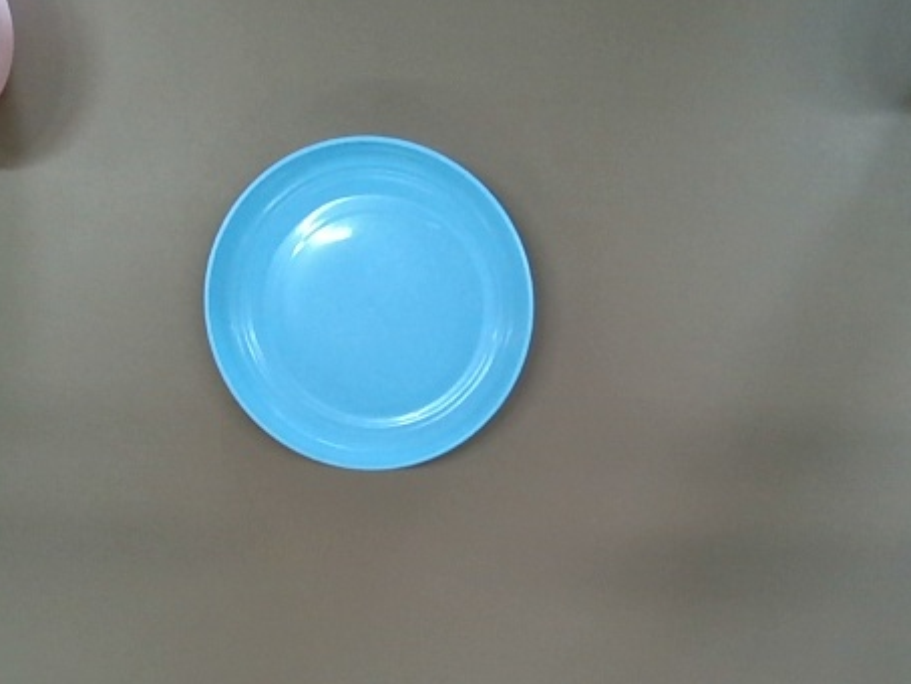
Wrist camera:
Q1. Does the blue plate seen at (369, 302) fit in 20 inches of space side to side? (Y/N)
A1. Y.

